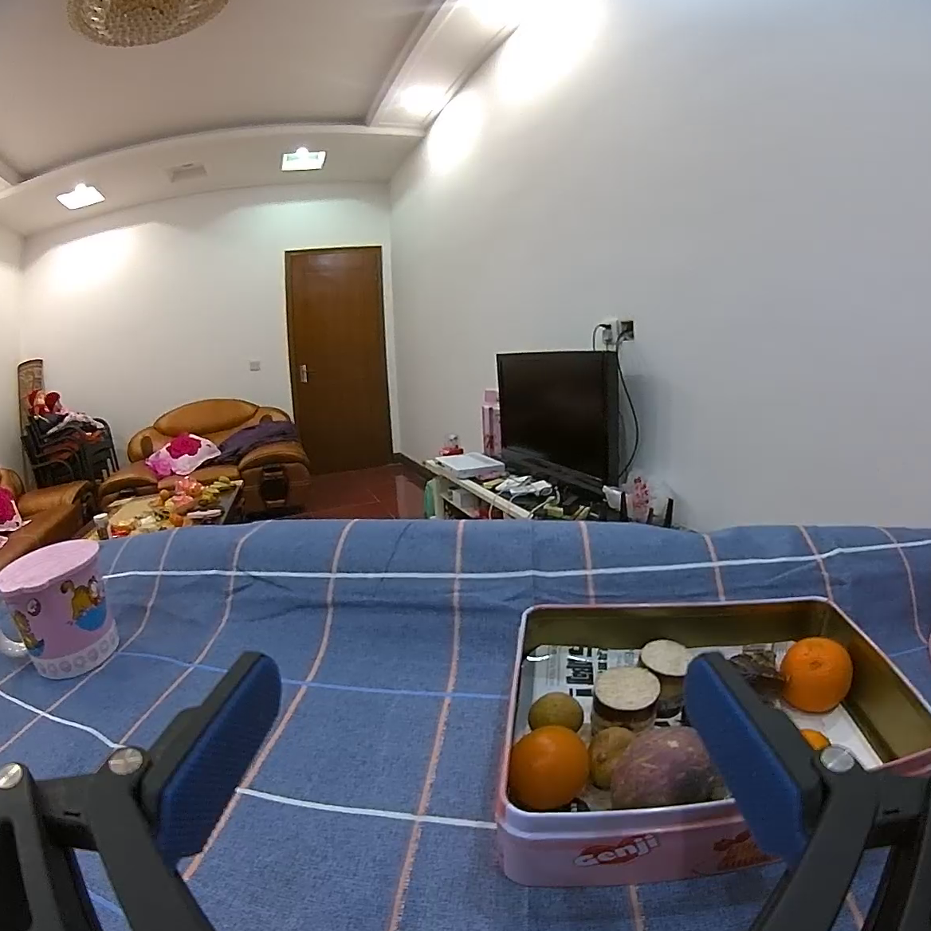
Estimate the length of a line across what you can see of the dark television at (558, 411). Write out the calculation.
True span ≈ 47.5 cm
Edge pixels: (557, 352), (560, 481)
Span in pixels = √((560 − 557)² + (481 − 352)²) = 129 px
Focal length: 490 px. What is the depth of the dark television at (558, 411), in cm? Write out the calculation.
Distance = focal length × true span / span in pixels = 490 × 47.5 / 129 = 180.4 cm
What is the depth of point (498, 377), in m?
2.085
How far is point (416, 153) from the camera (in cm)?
305.1
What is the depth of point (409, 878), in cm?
15.2
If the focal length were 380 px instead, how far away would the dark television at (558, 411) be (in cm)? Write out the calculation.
Distance = focal length × true span / span in pixels = 380 × 47.5 / 129 = 139.9 cm
